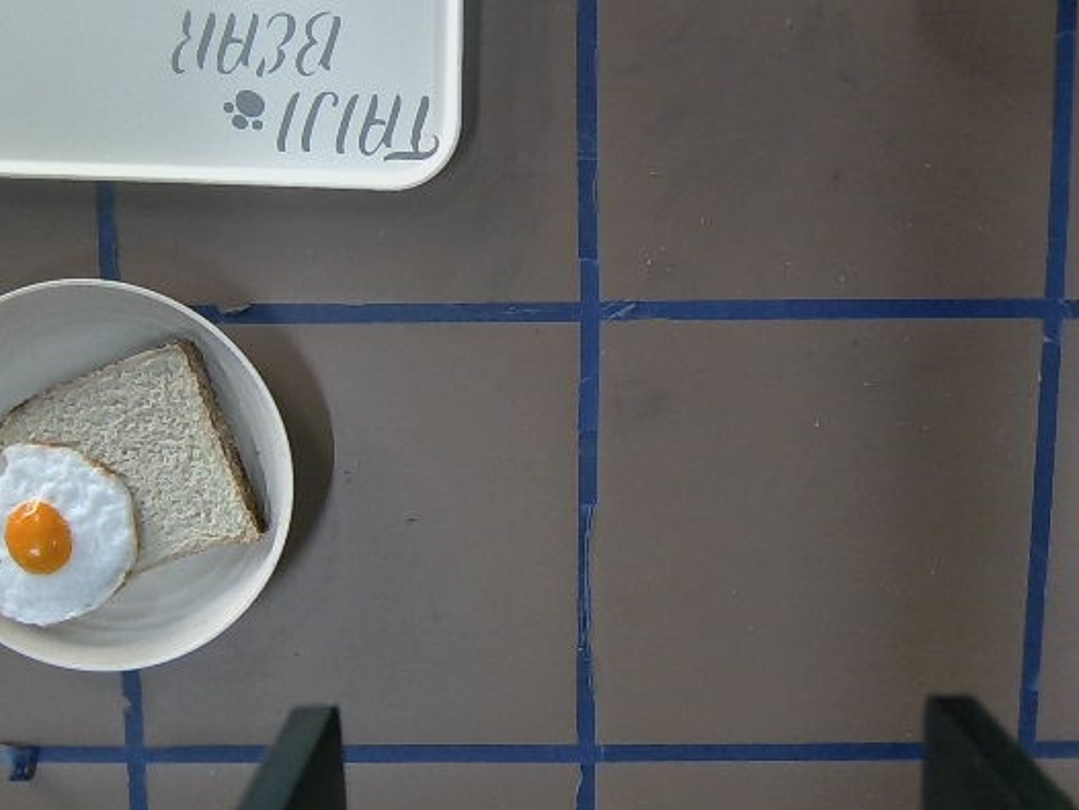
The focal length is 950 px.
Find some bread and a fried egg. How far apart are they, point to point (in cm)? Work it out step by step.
Bread: at (144, 417), depth: about 47.8 cm
Fried egg: at (48, 525), depth: about 47.2 cm
Gap in the image plane: about 7.0 cm
Depth gap = 47.8 - 47.2 = 0.6 cm
Distance = sqrt(gap in the image plane^2 + depth gap^2) = sqrt(7.0^2 + 0.6^2) = 7.0 cm
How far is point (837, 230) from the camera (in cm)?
48.3
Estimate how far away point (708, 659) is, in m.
0.511
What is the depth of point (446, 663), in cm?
51.2
